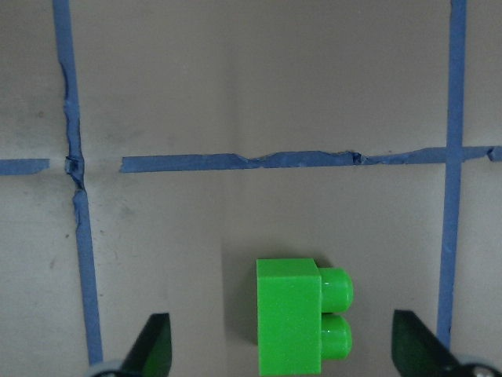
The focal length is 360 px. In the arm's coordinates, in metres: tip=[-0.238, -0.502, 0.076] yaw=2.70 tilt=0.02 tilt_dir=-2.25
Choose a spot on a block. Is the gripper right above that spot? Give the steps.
Block: at (302, 315)
Going straight down, the gripper lands at: (272, 280)
Offset right in the picture ≈ 0.017 m
Offset up in the picture ≈ -0.022 m
Picture right, in the arm's axes = (cos(yaw), sin(yaw)) = (cos(2.70), sin(2.70)) = (-0.904, 0.427)
Picture up, in the arm's axes = (-sin(yaw), cos(yaw)) = (-0.427, -0.904)
Move = offset right · picture right + offset up · picture up = 0.017 · (-0.904, 0.427) + (-0.022) · (-0.427, -0.904) = (-0.006, 0.027) m
Target = tip + move = (-0.238, -0.502) + (-0.006, 0.027) = (-0.244, -0.475) m
Length of the move = √((-0.006)² + 0.027²) = 0.028 m
Lined up (within 0.02 m)? 0.028 ≥ 0.02, so no
